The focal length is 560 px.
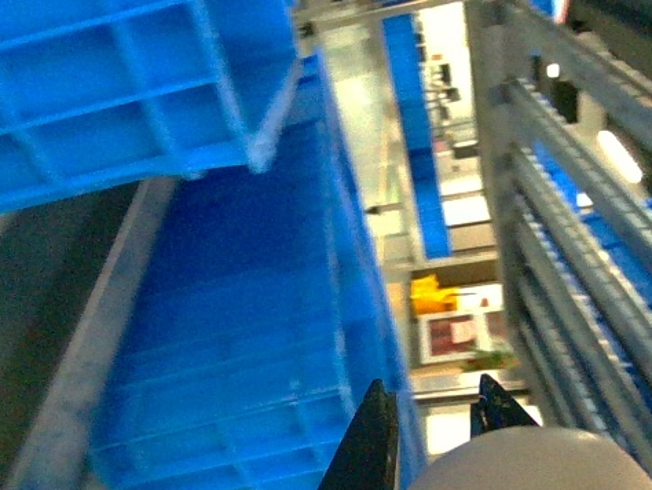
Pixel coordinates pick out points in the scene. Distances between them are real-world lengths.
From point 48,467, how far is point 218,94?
0.216 m

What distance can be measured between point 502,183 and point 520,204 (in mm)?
63

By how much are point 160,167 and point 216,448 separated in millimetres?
189

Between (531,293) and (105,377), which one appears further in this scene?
(531,293)

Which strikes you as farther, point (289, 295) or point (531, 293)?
point (531, 293)

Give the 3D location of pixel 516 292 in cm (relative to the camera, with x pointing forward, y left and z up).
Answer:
(136.4, -48.3, -12.1)

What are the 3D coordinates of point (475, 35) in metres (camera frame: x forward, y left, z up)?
(1.091, -0.296, 0.417)

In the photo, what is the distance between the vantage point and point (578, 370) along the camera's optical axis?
1.066 meters

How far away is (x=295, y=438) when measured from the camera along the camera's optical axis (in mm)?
327

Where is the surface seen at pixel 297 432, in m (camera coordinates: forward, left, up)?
(0.326, 0.017, -0.112)

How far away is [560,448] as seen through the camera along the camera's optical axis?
0.244 feet

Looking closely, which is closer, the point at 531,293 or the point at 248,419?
the point at 248,419

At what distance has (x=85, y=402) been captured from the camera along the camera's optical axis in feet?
1.107

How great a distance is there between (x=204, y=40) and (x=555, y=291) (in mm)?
1050

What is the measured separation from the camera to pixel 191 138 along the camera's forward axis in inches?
8.41

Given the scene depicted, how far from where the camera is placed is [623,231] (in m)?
0.638

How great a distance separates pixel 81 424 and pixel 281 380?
0.117 meters

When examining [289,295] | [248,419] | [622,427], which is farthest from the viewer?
[622,427]

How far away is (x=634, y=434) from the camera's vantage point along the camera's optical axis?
31.77 inches

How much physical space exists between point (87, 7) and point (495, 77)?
992mm

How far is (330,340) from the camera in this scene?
13.81 inches

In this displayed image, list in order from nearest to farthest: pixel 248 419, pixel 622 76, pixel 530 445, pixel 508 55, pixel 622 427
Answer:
pixel 530 445, pixel 248 419, pixel 622 76, pixel 622 427, pixel 508 55

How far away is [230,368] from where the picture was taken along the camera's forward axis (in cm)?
35.1
